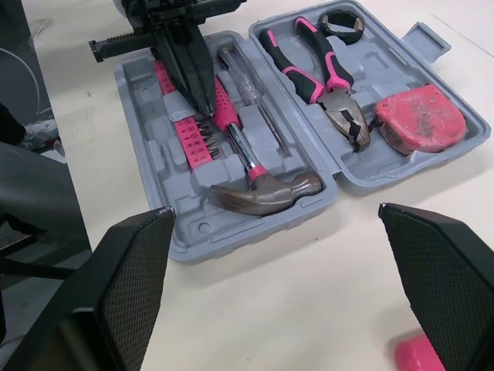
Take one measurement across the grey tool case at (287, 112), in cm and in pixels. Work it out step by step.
Real size ≈ 26.1 cm
Endpoints: (140, 171), (450, 48)
Apparent size = √((450 - 140)² + (171 - 48)²) = 334 px
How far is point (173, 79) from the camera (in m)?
0.216
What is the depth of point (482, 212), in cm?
20.5
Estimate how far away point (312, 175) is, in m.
0.206
